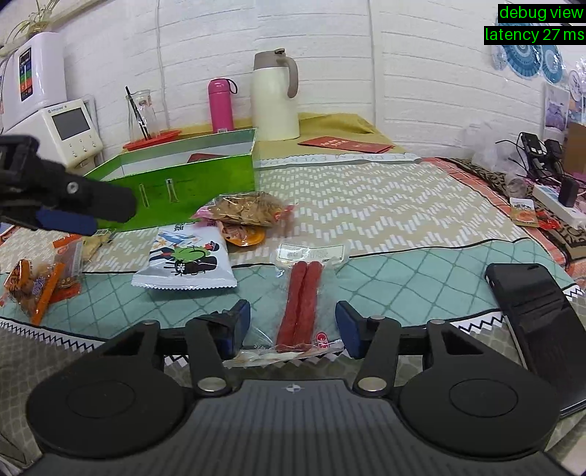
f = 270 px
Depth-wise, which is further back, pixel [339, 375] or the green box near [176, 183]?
green box near [176, 183]
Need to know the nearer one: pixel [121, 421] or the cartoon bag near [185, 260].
pixel [121, 421]
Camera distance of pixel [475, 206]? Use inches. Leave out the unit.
11.2
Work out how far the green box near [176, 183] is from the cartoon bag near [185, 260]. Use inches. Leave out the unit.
4.6
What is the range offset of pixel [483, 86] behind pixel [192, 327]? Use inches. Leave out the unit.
24.0
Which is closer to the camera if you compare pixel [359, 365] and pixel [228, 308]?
pixel [359, 365]
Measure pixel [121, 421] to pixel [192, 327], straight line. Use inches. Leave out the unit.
2.0
